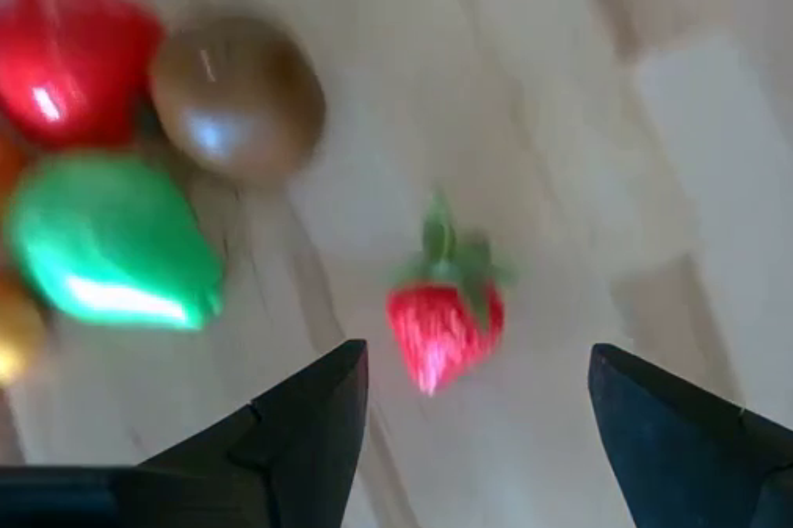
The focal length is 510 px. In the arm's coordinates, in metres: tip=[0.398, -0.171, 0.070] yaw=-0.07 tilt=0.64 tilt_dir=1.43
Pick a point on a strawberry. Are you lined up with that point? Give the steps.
Strawberry: pixel (444, 320)
Spot straight below the gripper: (461, 394)
Offset right in the image ≈ -0.007 m
Offset up in the image ≈ 0.016 m
Image right, in the arm's axes = (cos(yaw), sin(yaw)) = (cos(-0.07), sin(-0.07)) = (0.998, -0.070)
Image up, in the arm's axes = (-sin(yaw), cos(yaw)) = (0.070, 0.998)
Move = offset right · image right + offset up · image up = -0.007 · (0.998, -0.070) + 0.016 · (0.070, 0.998) = (-0.006, 0.016) m
Goal = tip + move = (0.398, -0.171) + (-0.006, 0.016) = (0.392, -0.155) m
Length of the move = √((-0.006)² + 0.016²) = 0.017 m
Lined up (within 0.02 m)? 0.017 < 0.02, so yes
